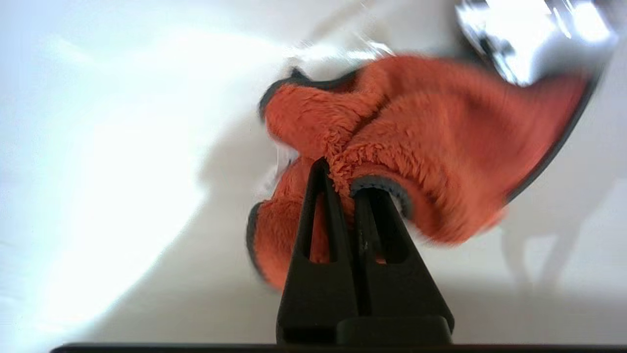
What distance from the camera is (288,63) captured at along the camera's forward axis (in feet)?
0.59

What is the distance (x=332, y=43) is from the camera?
0.582 feet

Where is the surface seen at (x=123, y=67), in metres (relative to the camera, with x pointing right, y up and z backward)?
(-0.111, 0.066, -0.184)

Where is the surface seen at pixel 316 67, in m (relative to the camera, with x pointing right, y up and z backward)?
(0.001, 0.064, -0.180)

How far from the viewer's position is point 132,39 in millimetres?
181

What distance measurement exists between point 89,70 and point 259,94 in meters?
0.10

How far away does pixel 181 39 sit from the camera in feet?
0.59

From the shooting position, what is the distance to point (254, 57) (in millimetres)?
181

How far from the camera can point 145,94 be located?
0.19 metres

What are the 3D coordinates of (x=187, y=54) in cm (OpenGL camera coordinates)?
(-7.3, 7.3, -18.2)

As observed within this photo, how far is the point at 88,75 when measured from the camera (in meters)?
0.18

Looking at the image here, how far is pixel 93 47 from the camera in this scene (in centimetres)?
18.1

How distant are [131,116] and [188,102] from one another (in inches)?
1.42

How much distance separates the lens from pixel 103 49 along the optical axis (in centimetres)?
18.2

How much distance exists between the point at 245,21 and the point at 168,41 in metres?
0.05

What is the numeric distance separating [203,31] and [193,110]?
0.147 feet
